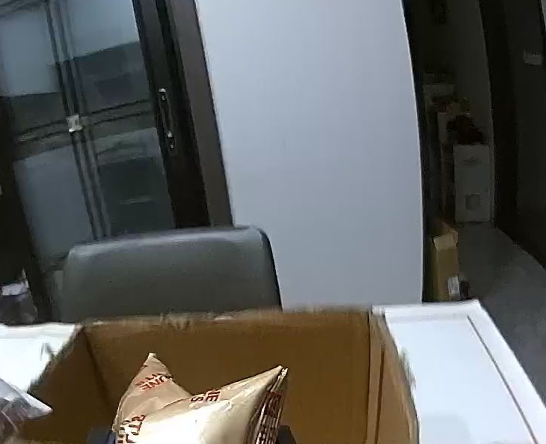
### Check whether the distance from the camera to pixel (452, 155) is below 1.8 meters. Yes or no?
No

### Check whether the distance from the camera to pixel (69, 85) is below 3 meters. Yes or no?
Yes

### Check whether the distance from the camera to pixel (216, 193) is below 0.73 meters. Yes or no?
No

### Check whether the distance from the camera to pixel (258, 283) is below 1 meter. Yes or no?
Yes

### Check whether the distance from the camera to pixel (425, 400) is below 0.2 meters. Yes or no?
No

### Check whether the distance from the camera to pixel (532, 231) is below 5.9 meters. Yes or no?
Yes

